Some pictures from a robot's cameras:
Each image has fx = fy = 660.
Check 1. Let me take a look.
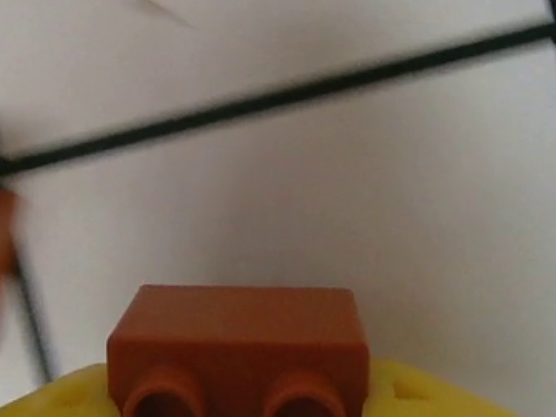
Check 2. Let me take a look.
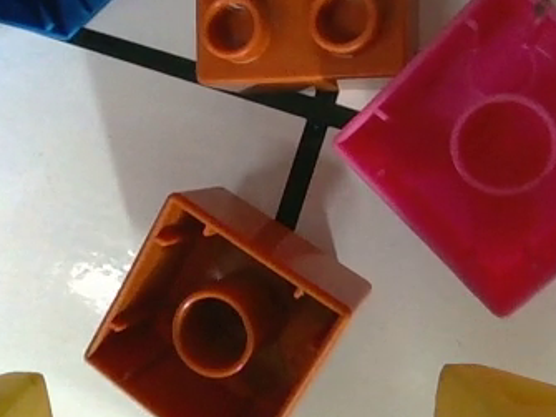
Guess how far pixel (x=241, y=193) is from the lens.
Pixel (x=241, y=193) has a depth from the camera of 11.9 cm.
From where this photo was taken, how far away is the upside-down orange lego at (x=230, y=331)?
Relative to the camera, the upside-down orange lego at (x=230, y=331) sits at a depth of 11.0 cm.
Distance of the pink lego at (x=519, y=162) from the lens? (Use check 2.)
The range from the camera to the pink lego at (x=519, y=162) is 8.7 cm.
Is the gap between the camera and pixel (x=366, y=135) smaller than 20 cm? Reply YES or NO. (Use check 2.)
YES
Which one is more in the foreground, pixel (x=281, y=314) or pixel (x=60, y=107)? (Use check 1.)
Checking pixel (x=281, y=314) against pixel (x=60, y=107), the one with less depth is pixel (x=281, y=314).
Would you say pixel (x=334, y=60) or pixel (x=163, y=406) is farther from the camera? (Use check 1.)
Of pixel (x=334, y=60) and pixel (x=163, y=406), the one sitting further away is pixel (x=334, y=60).
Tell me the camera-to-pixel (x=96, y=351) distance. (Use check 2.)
The distance between the lens and pixel (x=96, y=351) is 10.4 cm.
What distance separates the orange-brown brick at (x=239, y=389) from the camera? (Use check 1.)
The camera is separated from the orange-brown brick at (x=239, y=389) by 7.6 cm.
